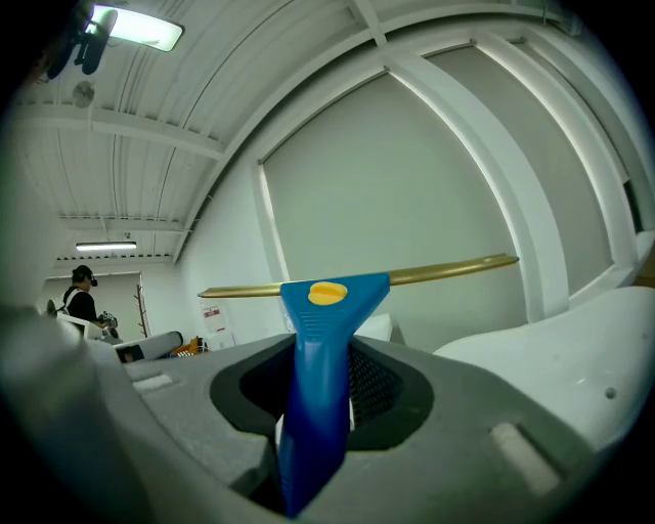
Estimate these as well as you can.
Of the pair the surface at column 260, row 128 and the squeegee at column 324, row 307, the one farther out is the surface at column 260, row 128.
Relative to the camera, the surface at column 330, row 207 sits at a depth of 106.5 cm.
Weighing the surface at column 309, row 175 against the surface at column 417, row 323 for camera distance, the nearer is the surface at column 417, row 323.
